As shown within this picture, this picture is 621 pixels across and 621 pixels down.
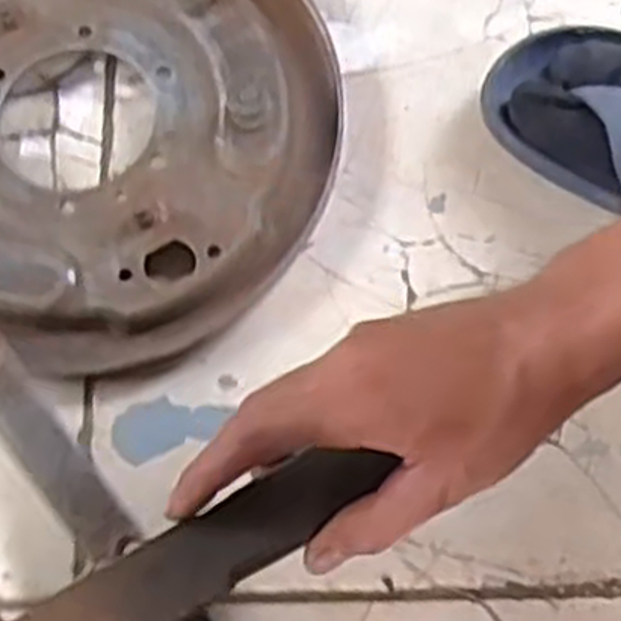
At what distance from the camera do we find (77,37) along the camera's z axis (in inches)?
25.61

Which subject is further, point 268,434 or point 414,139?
point 414,139

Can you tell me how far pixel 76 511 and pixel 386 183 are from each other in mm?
278

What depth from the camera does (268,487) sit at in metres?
0.385

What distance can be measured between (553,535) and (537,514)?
0.014 meters

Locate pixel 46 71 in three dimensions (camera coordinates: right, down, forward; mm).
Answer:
(-159, -143, 669)

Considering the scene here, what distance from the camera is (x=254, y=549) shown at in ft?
1.257

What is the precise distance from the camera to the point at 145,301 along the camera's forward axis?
23.67 inches

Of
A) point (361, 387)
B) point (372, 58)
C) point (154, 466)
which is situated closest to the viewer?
point (361, 387)

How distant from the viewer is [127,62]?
0.655 metres

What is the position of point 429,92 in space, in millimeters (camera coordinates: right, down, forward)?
(72, -130, 651)

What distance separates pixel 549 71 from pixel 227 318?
0.759 feet

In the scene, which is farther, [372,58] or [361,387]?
[372,58]

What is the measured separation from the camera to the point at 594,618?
1.777 feet

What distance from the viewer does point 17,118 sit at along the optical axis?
2.165ft

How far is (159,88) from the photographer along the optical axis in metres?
0.642

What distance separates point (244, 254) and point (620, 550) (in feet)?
0.855

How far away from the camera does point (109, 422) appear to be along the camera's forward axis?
595 millimetres

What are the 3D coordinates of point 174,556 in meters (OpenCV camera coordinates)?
(-0.048, 0.088, 0.383)

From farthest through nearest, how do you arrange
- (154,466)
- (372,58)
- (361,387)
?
1. (372,58)
2. (154,466)
3. (361,387)

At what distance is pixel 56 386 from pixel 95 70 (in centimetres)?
19.4

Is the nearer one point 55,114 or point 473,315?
point 473,315

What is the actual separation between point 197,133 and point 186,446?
18.0 centimetres
